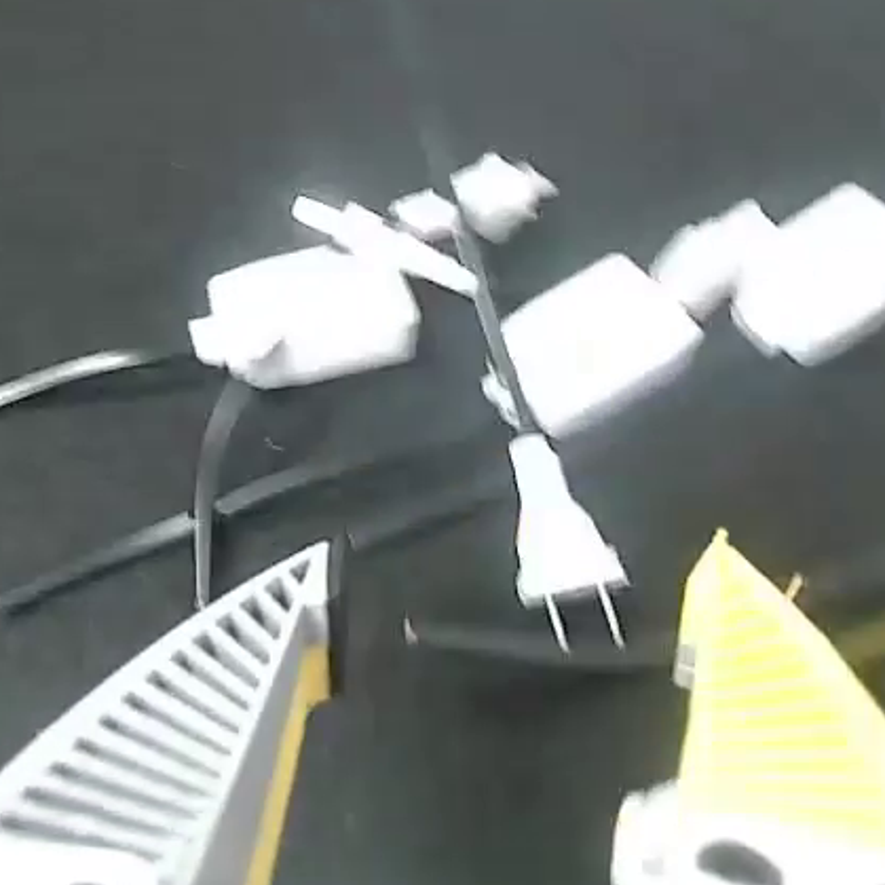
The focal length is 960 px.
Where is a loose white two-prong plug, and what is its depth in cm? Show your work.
Pixel: (562, 548)
Opposite edges: (515, 545), (602, 540)
Apparent size = √((602 - 515)² + (545 - 540)²) = 87 px
Actual size ≈ 2.2 cm
Distance = focal length × actual size / apparent size = 960 × 2.2 / 87 = 24.3 cm
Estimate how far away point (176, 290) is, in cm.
28.6
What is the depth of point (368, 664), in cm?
22.7
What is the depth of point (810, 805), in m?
0.076
